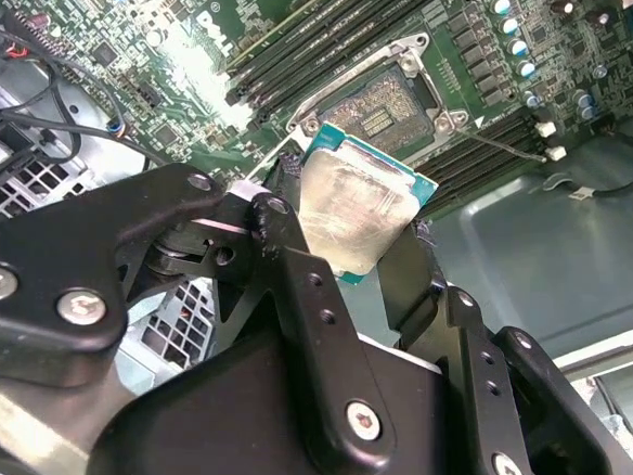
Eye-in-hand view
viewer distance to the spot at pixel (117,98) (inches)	10.9
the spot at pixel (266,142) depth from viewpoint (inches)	11.4
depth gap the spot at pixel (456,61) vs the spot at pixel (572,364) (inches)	2.6
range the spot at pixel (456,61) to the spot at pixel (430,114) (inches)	1.3
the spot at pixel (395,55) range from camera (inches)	10.0
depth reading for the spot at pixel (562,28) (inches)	9.6
